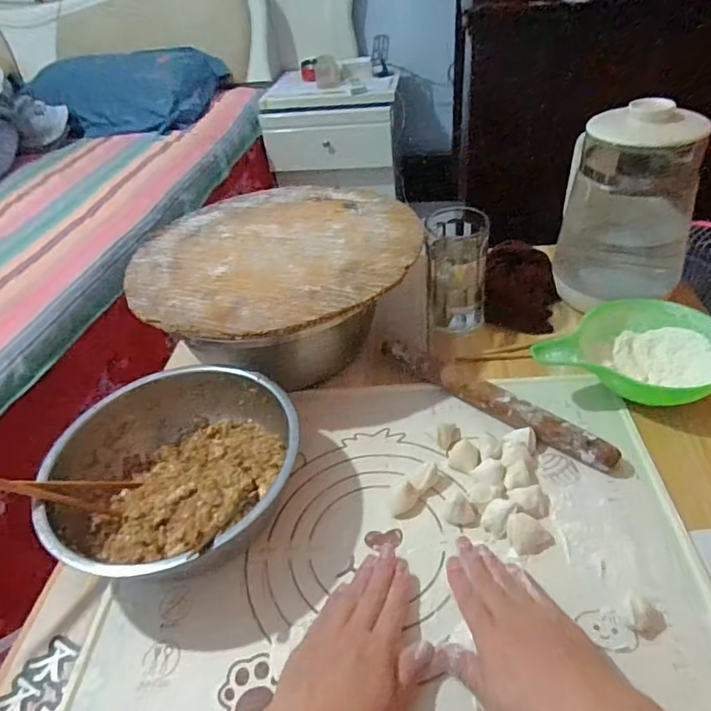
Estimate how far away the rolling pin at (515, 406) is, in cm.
56.8
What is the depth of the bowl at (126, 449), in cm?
50.9
